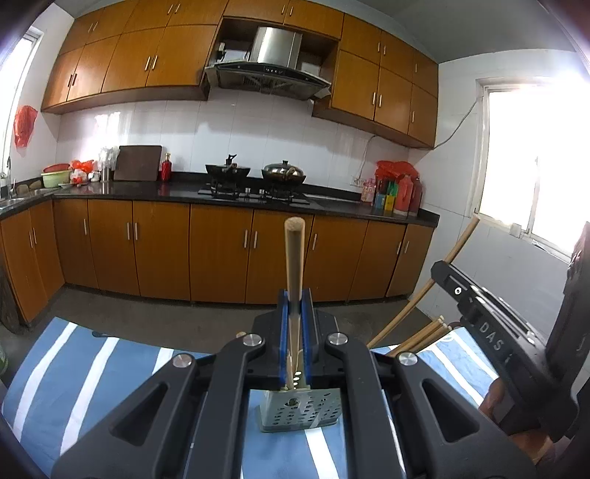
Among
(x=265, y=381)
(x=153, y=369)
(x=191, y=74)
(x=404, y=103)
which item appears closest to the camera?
(x=265, y=381)

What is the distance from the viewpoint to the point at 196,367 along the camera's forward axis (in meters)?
0.065

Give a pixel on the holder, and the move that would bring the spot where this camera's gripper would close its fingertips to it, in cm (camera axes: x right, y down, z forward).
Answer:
(299, 408), offset (0.6, 18.9, 11.0)

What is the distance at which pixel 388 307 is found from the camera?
5.996ft

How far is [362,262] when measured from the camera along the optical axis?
5.467 feet

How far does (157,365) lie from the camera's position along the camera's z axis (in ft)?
1.068

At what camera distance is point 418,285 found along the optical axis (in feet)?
6.286

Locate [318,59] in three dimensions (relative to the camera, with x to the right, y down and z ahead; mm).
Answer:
(220, -1651, 1572)

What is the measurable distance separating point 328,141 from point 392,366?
80.19 inches

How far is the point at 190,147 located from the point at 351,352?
6.280ft

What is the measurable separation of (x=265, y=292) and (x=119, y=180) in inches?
59.72

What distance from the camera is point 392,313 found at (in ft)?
5.708

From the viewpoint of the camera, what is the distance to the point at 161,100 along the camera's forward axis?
1.363m

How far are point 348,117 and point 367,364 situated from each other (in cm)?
188.0

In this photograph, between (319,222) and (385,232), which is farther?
(385,232)

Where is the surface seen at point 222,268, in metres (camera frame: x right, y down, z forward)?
(-0.462, 0.176, 1.397)

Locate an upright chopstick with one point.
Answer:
(294,265)

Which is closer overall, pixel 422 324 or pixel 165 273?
pixel 165 273

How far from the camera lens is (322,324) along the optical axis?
9.3 cm
